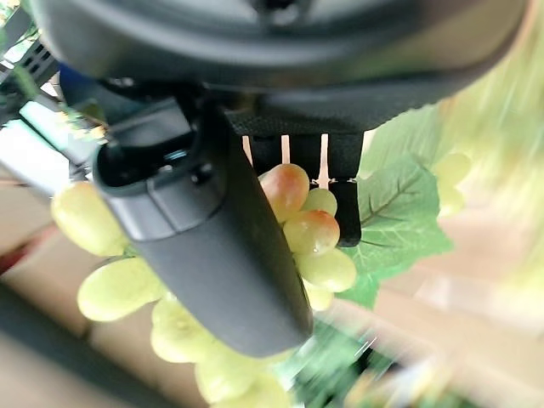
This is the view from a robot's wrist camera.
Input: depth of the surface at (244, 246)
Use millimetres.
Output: approx. 58 millimetres
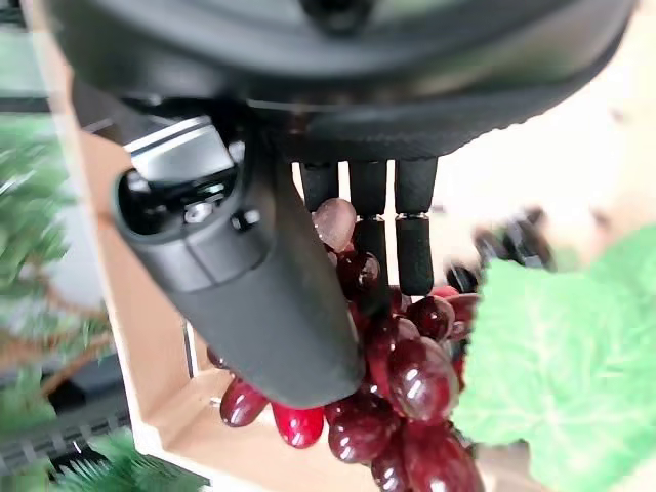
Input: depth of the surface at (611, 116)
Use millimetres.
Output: approx. 191 millimetres
